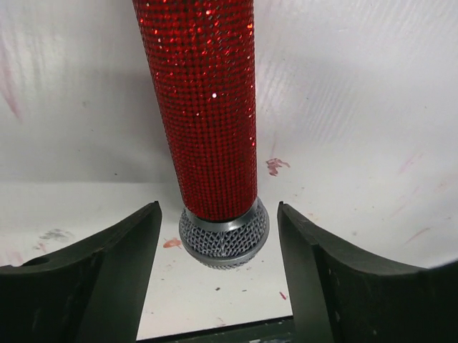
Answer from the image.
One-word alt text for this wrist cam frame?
Microphone
How far away from the fingertips is the red microphone near x=208, y=107?
2.5 inches
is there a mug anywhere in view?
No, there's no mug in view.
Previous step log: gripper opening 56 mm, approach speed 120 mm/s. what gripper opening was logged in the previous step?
The logged gripper opening was 56 mm.
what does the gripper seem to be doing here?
It seems to be lining up to grasp or release the sparkly object between its fingers.
